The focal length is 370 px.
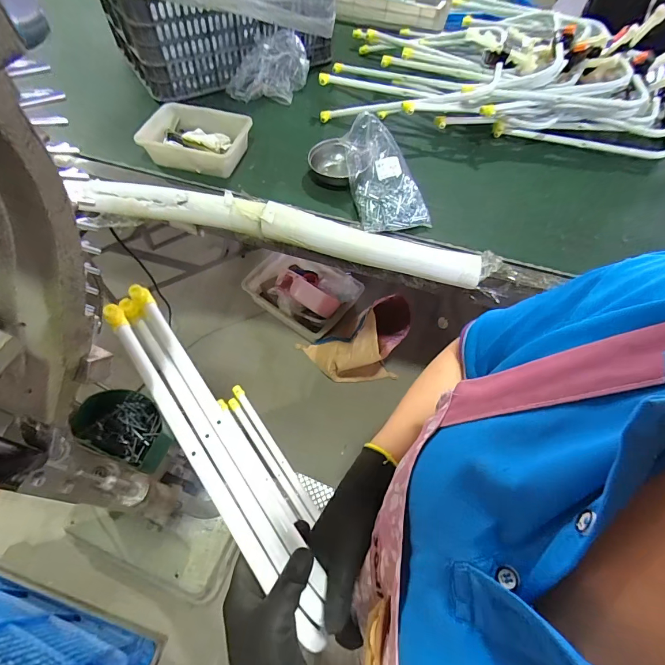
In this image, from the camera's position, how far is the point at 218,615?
110.8 cm

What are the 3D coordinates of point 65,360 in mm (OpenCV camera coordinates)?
(-173, 18, 237)

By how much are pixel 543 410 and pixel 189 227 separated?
878mm

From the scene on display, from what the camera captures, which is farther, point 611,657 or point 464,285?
point 464,285

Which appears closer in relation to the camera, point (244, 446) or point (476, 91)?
point (244, 446)

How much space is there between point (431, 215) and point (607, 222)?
438mm

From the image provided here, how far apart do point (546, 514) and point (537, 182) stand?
99.3 cm

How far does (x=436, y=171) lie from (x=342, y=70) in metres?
0.485

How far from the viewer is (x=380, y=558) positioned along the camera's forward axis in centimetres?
28.4

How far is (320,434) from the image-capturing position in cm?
144.8

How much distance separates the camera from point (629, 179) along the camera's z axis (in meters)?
1.012

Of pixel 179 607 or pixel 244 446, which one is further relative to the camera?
pixel 179 607

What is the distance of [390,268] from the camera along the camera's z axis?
0.809 metres

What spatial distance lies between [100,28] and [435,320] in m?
1.721

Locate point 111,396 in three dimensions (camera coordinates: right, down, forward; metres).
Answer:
(-0.380, 0.109, 0.629)

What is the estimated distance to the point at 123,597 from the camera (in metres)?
1.131

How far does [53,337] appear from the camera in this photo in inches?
9.17

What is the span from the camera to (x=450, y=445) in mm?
238

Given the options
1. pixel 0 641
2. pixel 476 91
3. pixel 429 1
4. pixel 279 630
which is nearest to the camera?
pixel 279 630

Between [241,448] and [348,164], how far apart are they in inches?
28.00

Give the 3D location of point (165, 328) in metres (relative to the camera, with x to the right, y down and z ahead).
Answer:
(-0.205, -0.005, 0.449)

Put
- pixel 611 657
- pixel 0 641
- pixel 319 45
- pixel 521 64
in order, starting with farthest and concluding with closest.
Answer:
pixel 319 45, pixel 521 64, pixel 0 641, pixel 611 657

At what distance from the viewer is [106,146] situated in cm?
89.6
